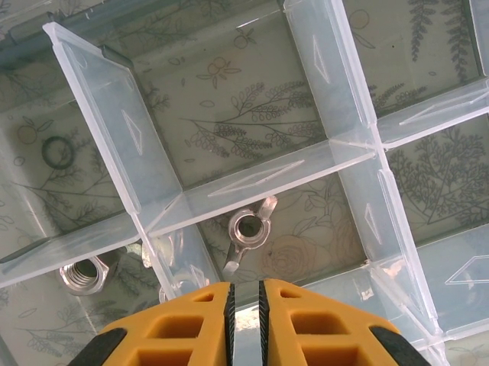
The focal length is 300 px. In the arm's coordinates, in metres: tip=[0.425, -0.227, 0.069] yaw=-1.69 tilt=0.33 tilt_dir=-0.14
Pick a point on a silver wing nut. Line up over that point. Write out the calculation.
Silver wing nut: pixel (246, 229)
Spot straight below the gripper: (246, 244)
Error right in the picture: about 0.000 m
Error up in the picture: about 0.007 m
Picture right, in the arm's axes = (cos(yaw), sin(yaw)) = (cos(-1.69), sin(-1.69)) = (-0.119, -0.993)
Picture up, in the arm's axes = (-sin(yaw), cos(yaw)) = (0.993, -0.119)
Move = error right * picture right + error up * picture up = 0.000 * (-0.119, -0.993) + 0.007 * (0.993, -0.119) = (0.007, -0.001) m
Target = tip + move = (0.425, -0.227) + (0.007, -0.001) = (0.432, -0.228) m
Length of the move = sqrt(0.007^2 + (-0.001)^2) = 0.007 m
Lined up before moving (within 0.02 m)? 0.007 < 0.02, so yes
